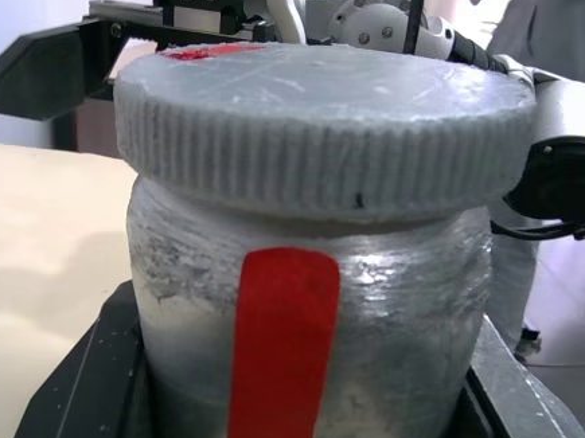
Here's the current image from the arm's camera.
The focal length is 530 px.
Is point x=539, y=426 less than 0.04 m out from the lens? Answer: No
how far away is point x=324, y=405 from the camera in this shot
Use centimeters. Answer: Around 5.8 cm
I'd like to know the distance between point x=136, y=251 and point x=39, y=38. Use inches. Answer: Around 4.8 in
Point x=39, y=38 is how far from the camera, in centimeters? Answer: Around 15.4 cm
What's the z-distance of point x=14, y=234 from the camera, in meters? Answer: Around 0.453 m
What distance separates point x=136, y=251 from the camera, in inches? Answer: Around 2.4 in
